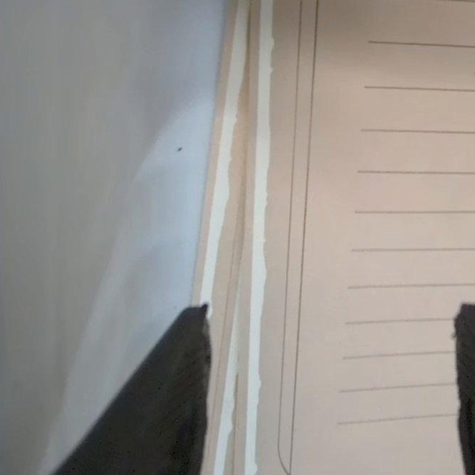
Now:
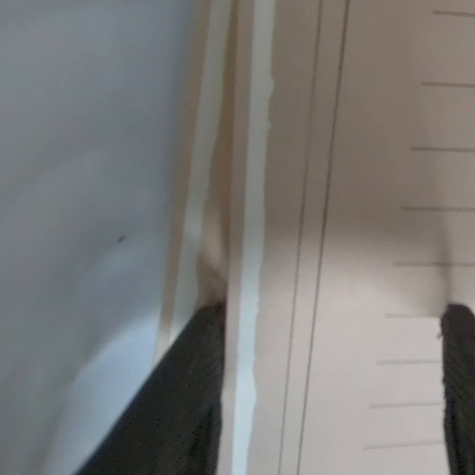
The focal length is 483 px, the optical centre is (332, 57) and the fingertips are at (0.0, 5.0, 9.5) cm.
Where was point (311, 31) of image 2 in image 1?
[295, 5]
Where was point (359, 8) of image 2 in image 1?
out of view
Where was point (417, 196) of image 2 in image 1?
[371, 120]
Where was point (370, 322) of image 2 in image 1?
[345, 216]
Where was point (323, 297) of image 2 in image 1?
[311, 192]
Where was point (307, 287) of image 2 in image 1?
[300, 184]
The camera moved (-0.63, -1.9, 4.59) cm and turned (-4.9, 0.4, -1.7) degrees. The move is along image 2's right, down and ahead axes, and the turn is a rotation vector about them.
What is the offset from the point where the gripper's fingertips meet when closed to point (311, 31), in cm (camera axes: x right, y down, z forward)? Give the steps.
Match in image 1: (295, 5)
Lens distortion: small
Without the rotation = (295, 5) rotated by (4.9, -0.4, 1.7) degrees = (293, -38)
Disparity in y = -38 - 31 = -69 px
Pixels from centre = -38 - 57 = -95 px
Depth = (focal length × move down - pixels from centre × move ahead) / disparity = (483 × (-1.9) - (-95) × 4.59) / (-69) = (-917.7 - (-436.05)) / (-69) = -481.65 / (-69) = 7.0 cm
Right of the camera = (x - centre x) × depth / focal length = (311 - 332) × 7.0 / 483 = -0.3 cm
Down from the camera = (y - centre y) × depth / focal length = (31 - 57) × 7.0 / 483 = -0.4 cm
From the fingertips = (right, down, depth) - fingertips = (-0.3, -0.4, 7.0) - (0.0, 5.0, 9.5) = (-0.3, -5.4, -2.5) cm
Between the fingers? no
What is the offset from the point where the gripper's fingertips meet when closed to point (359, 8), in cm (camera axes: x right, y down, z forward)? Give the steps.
Match in image 1: out of view, so can't triangulate
Depth ≈ 7.7 cm
Right of the camera = (x - centre x) × depth / focal length = (359 - 332) × 7.7 / 483 = 0.4 cm
Down from the camera = (y - centre y) × depth / focal length = (8 - 57) × 7.7 / 483 = -0.8 cm
From the fingertips = (right, down, depth) - fingertips = (0.4, -0.8, 7.7) - (0.0, 5.0, 9.5) = (0.4, -5.8, -1.8) cm
Between the fingers? no
